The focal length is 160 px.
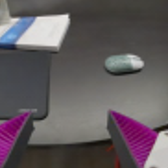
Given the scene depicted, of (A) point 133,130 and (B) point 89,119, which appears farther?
(B) point 89,119

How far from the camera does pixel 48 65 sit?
1.414 feet

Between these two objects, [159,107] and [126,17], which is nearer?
[159,107]

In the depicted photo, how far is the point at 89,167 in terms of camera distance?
1.199 m

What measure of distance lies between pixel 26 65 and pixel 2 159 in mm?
373

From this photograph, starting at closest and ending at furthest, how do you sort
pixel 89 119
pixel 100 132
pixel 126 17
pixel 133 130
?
1. pixel 133 130
2. pixel 100 132
3. pixel 89 119
4. pixel 126 17

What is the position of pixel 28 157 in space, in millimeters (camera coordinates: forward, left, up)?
(1219, 441, -654)

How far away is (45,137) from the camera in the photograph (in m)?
0.284

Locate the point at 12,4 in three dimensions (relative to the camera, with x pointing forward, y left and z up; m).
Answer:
(0.618, 0.327, 0.352)

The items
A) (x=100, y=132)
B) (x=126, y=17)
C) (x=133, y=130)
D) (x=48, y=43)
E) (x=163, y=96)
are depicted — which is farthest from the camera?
(x=126, y=17)

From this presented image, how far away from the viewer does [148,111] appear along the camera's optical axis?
0.331 m

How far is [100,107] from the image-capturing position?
34.0 cm

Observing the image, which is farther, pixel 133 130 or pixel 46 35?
pixel 46 35

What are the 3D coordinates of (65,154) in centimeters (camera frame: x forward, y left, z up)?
(128.0, 13.9, -60.7)

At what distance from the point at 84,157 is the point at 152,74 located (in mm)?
1077

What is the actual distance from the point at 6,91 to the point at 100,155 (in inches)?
45.25

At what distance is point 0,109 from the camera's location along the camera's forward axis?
31.3 centimetres

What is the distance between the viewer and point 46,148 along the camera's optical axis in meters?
0.278

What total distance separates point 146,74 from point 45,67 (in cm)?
27.7

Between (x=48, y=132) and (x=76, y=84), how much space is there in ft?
0.467

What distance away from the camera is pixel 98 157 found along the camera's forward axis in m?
1.265

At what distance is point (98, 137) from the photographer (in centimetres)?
29.0

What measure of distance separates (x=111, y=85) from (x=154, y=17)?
0.580 metres
